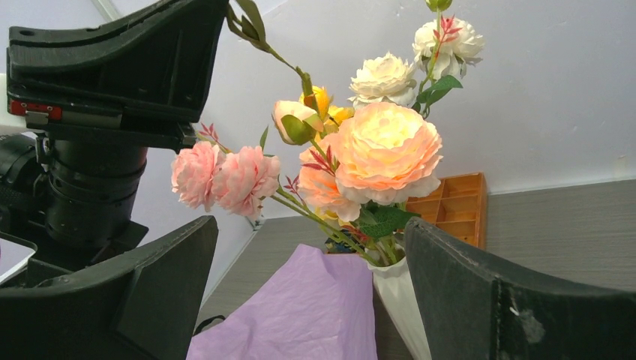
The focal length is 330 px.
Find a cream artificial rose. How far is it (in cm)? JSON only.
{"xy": [382, 82], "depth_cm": 31.2}
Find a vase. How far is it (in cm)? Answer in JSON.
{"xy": [391, 277], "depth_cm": 41.3}
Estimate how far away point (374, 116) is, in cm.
21.8
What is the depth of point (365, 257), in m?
0.422
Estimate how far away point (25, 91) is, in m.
0.159
